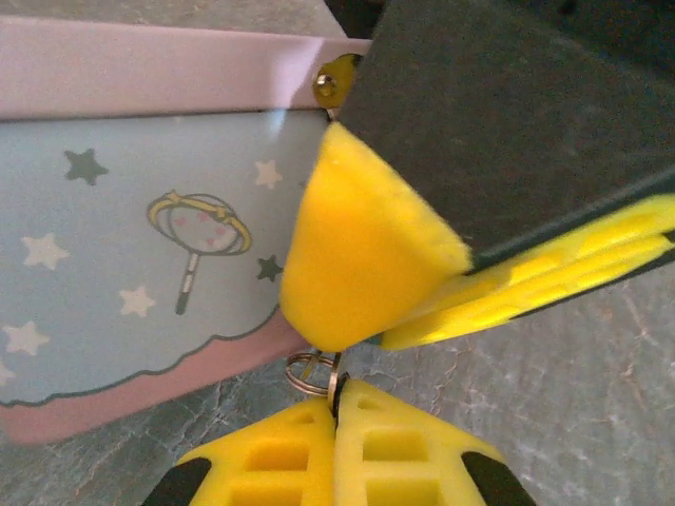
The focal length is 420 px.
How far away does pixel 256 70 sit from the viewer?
8.4cm

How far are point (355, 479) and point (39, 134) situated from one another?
0.077 metres

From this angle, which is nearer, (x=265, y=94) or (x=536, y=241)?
(x=536, y=241)

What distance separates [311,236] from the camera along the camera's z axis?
72 mm

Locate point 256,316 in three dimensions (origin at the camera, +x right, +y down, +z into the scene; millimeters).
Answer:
(-17, 14, 93)

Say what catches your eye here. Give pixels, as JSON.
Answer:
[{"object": "key", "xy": [331, 381]}]

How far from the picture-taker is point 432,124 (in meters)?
0.063

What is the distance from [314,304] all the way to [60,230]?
48 millimetres

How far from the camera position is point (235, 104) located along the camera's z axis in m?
0.085

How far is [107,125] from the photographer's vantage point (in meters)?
0.077

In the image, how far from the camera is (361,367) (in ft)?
0.645

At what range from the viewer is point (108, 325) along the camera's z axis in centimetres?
7.8

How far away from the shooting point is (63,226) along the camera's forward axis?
2.94 inches

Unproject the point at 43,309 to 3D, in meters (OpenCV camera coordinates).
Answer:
(-0.051, 0.010, 0.073)

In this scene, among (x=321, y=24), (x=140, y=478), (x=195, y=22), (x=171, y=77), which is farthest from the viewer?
(x=321, y=24)

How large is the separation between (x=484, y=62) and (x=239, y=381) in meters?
0.155

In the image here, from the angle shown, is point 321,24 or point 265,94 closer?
point 265,94

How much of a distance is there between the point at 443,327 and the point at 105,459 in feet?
0.434
